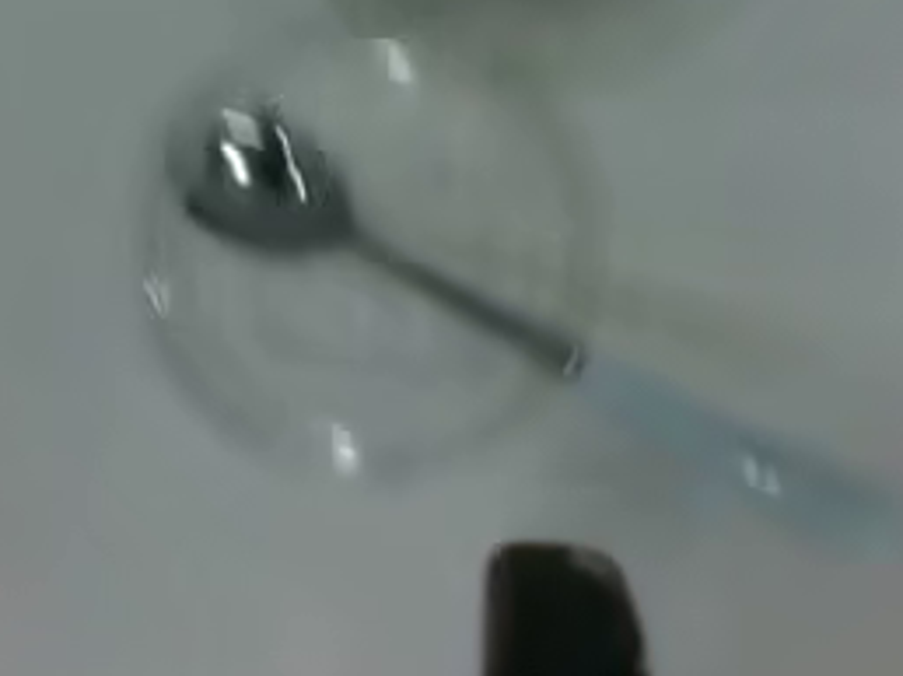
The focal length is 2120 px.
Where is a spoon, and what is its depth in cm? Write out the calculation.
Position in the image: (257, 183)
Edges: (180, 130), (819, 534)
Apparent span = sqrt((819 - 180)**2 + (534 - 130)**2) = 756 px
True span ~ 14.2 cm
Distance from the camera = focal length * true span / apparent span = 2120 * 14.2 / 756 = 39.8 cm
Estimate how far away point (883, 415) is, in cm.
39.7
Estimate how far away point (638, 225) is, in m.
0.409
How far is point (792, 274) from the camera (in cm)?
40.4
